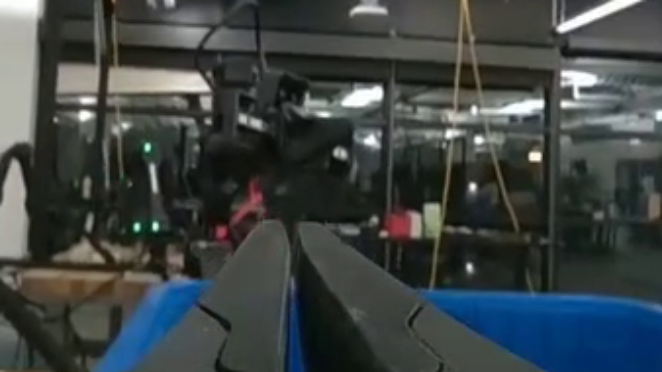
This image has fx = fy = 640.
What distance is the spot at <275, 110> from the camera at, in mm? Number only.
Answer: 679
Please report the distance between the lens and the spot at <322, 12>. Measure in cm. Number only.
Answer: 542.7
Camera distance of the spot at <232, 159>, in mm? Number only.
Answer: 733
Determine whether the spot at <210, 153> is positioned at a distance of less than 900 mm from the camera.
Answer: yep
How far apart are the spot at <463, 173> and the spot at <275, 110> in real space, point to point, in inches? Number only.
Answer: 193.3
